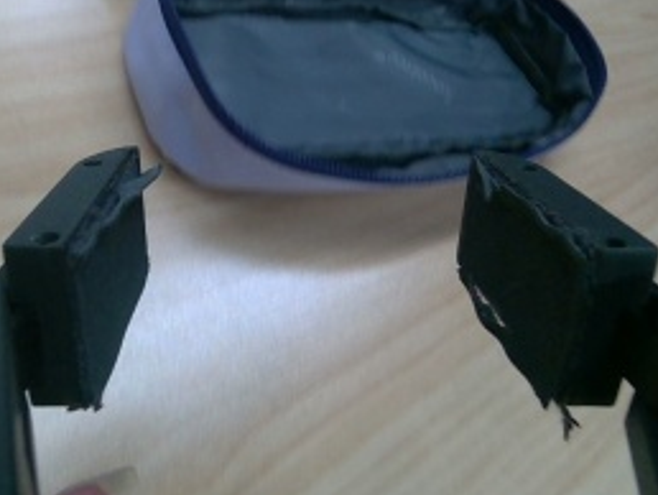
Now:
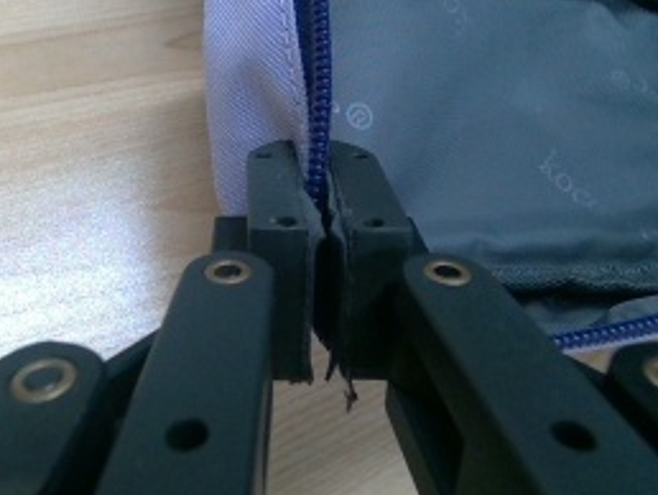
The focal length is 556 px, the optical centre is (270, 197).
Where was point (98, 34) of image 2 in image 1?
[108, 37]
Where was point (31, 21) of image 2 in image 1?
[59, 29]
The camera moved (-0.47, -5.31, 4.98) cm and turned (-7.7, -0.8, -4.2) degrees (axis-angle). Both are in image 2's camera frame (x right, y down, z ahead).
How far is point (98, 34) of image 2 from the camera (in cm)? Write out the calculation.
In image 1: (108, 37)
Lens distortion: small
With the camera's turn undone = (108, 37) rotated by (7.7, 0.8, 4.2) degrees = (124, -59)
Shift in y = -59 - 34 = -93 px
Pixels from centre = -59 - 197 = -256 px
Depth = (focal length * move down - pixels from centre * move ahead) / shift = (556 * (-5.31) - (-256) * 4.98) / (-93) = (-2952.36 - (-1274.88)) / (-93) = -1677.48 / (-93) = 18.0 cm
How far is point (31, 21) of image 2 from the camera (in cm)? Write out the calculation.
In image 1: (59, 29)
Lens distortion: small
With the camera's turn undone = (59, 29) rotated by (7.7, 0.8, 4.2) degrees = (73, -71)
Shift in y = -71 - 21 = -92 px
Pixels from centre = -71 - 197 = -268 px
Depth = (focal length * move down - pixels from centre * move ahead) / shift = (556 * (-5.31) - (-268) * 4.98) / (-92) = (-2952.36 - (-1334.64)) / (-92) = -1617.72 / (-92) = 17.6 cm
